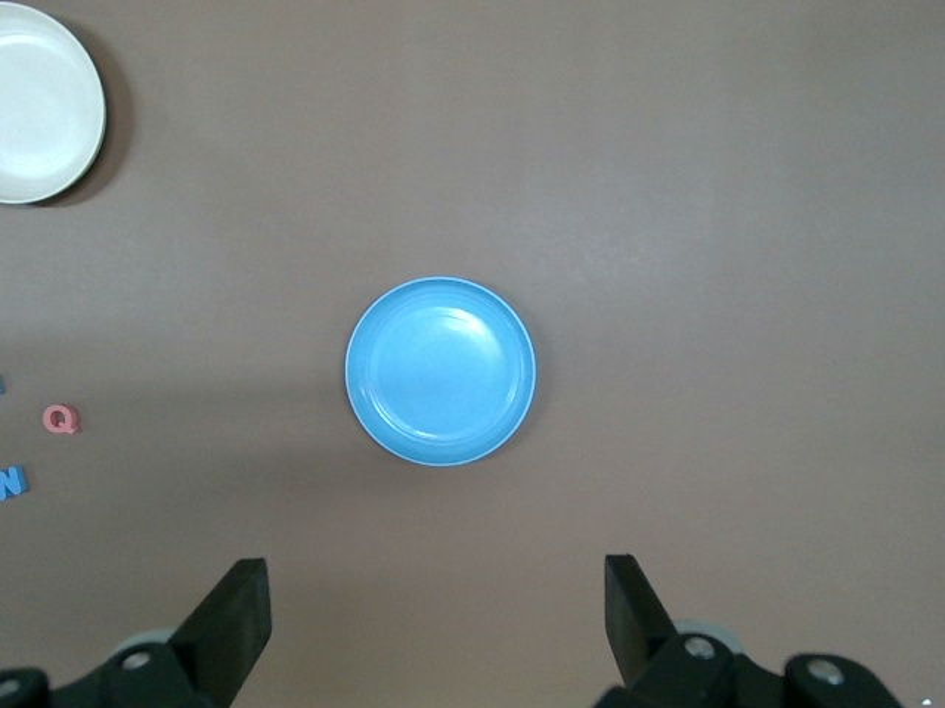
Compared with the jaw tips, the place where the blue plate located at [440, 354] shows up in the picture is higher.
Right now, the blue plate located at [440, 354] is 45.0 centimeters from the gripper tips.
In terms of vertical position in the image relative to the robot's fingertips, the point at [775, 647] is further down.
